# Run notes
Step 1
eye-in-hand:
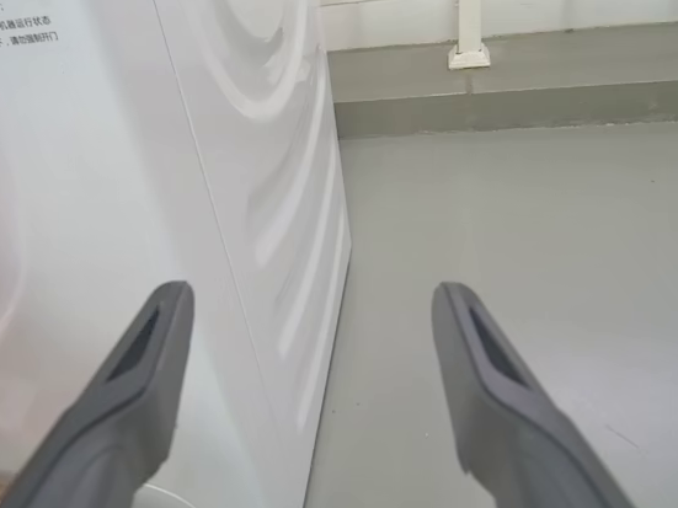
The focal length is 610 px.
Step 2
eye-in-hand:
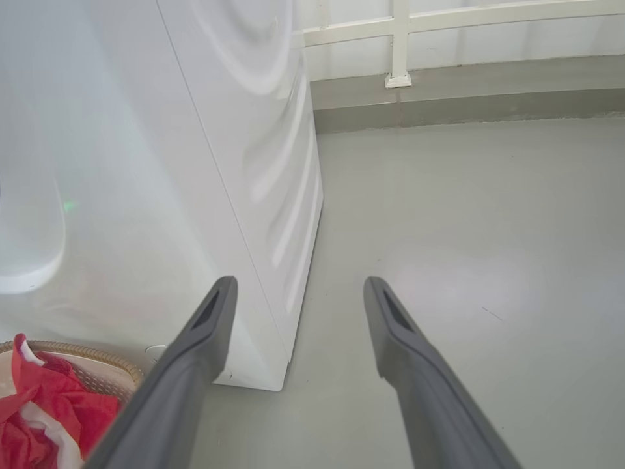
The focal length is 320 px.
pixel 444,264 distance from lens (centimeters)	60
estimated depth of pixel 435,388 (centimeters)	7
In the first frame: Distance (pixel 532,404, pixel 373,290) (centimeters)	75
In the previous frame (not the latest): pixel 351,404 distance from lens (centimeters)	68
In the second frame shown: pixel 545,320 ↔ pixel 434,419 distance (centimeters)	56
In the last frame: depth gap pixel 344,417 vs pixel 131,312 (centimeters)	10
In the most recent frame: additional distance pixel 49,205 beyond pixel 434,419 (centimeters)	19
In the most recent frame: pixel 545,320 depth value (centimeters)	50
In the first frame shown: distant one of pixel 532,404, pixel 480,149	pixel 480,149
